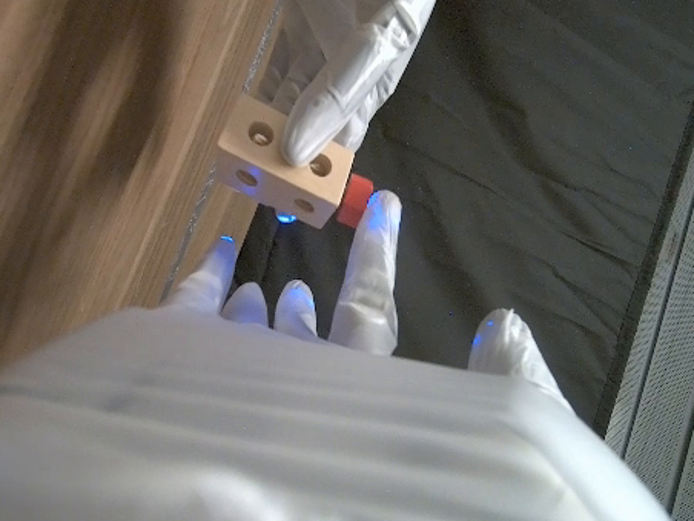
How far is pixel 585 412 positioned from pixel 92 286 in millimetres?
856

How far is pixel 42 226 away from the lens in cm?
19.0

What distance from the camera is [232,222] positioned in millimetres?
526

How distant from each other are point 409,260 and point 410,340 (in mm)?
144

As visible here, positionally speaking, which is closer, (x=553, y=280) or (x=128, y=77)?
(x=128, y=77)

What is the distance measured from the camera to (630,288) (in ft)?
2.473

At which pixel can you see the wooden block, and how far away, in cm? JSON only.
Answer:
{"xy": [283, 157], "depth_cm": 15.8}

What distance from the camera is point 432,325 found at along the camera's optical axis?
0.678 metres

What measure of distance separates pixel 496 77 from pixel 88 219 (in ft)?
2.594

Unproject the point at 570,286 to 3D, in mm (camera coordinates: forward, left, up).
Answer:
(732, -455, -52)

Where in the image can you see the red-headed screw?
[355,202]

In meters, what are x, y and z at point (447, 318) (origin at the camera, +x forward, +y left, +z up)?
(0.684, -0.195, -0.108)

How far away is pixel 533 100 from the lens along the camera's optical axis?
76.5 centimetres

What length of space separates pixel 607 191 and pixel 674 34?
383mm

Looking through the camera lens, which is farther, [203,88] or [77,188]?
[203,88]

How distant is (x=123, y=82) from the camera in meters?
0.217

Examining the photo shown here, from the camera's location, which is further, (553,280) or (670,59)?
(670,59)

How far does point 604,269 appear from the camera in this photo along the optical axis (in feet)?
2.456

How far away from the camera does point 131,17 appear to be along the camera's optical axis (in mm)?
206
